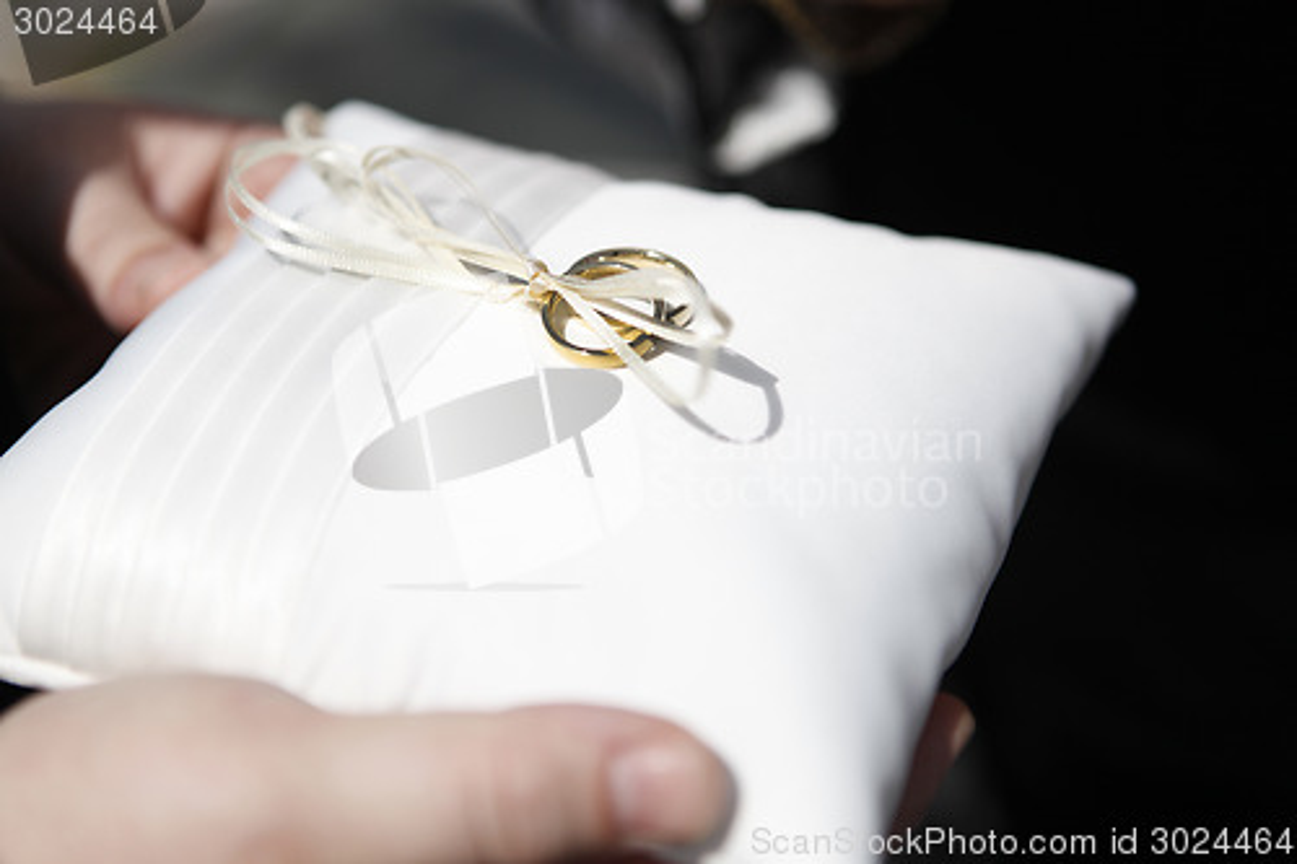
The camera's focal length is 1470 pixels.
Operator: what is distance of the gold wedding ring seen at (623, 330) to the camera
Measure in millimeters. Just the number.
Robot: 208
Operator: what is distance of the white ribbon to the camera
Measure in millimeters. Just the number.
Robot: 215
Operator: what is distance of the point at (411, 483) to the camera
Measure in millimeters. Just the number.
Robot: 195
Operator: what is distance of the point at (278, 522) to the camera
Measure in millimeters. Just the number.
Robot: 193
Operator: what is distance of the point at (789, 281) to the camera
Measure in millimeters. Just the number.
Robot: 216
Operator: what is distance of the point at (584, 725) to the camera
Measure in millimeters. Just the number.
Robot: 174
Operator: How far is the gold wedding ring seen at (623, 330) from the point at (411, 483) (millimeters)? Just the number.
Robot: 38
